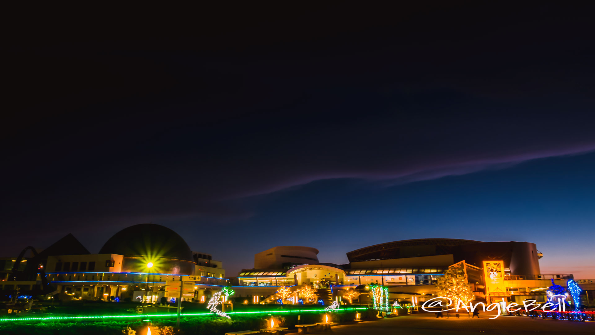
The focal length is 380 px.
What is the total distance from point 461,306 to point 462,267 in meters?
5.25

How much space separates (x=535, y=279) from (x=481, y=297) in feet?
43.2

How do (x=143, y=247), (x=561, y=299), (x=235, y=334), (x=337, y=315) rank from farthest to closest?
(x=143, y=247) → (x=561, y=299) → (x=337, y=315) → (x=235, y=334)

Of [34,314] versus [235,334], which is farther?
[34,314]

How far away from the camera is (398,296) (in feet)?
249

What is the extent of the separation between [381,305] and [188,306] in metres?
21.5

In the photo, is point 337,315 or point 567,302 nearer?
point 337,315

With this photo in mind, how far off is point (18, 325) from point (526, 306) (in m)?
51.4

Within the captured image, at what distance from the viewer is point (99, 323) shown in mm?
16156

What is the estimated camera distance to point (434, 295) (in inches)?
3125

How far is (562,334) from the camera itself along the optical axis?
75.5 feet

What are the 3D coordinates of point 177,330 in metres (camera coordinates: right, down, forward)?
(-5.70, 7.72, 17.89)

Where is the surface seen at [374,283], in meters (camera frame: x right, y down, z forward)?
(9.22, 13.93, 45.09)

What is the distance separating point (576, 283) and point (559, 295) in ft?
8.20

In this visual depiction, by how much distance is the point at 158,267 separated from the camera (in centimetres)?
7288

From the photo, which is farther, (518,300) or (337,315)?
(518,300)

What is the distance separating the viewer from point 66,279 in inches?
2744

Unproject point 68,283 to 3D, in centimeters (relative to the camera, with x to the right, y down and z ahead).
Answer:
(-4208, 2123, 6925)

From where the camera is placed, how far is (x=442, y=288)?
49.4 meters

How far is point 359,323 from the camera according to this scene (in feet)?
112

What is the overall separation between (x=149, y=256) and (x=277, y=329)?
5625 cm

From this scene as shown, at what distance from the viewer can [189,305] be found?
39000 mm

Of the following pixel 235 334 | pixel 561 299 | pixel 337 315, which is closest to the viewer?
pixel 235 334
